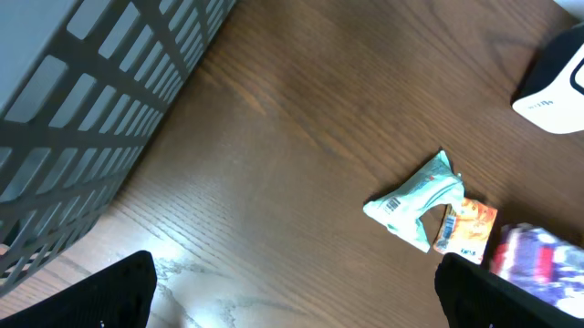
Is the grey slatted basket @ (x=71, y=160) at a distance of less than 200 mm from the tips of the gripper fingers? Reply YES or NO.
YES

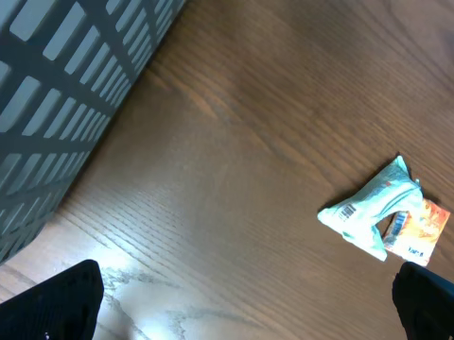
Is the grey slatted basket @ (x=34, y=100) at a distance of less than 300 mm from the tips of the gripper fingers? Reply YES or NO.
YES

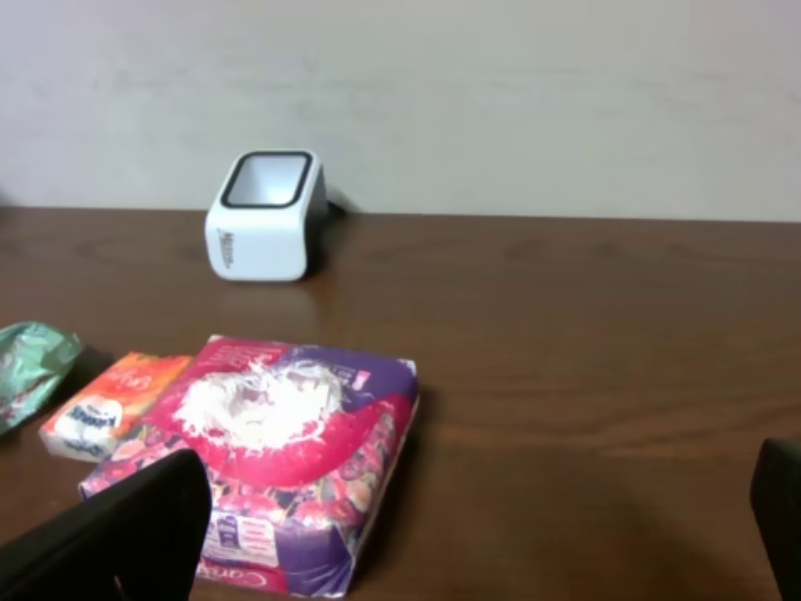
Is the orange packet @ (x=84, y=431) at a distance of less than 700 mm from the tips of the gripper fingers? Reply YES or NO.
YES

